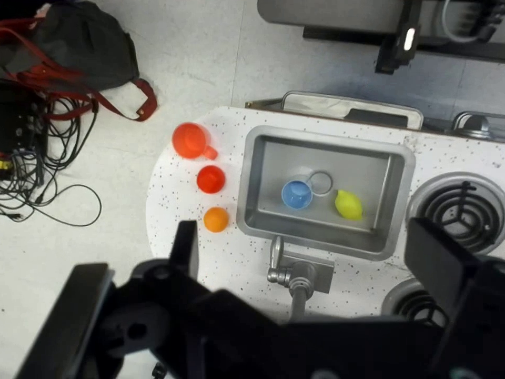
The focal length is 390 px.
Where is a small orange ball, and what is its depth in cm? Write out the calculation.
Position in the image: (215, 219)
Edges: (203, 219), (229, 219)
Span in pixels = 229 - 203 = 26 px
Physical span ≈ 4.3 cm
Depth = focal length × physical span / span in pixels = 390 × 4.3 / 26 = 64.5 cm
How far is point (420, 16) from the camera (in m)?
0.389
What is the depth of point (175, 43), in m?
1.188
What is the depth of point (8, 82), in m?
1.241
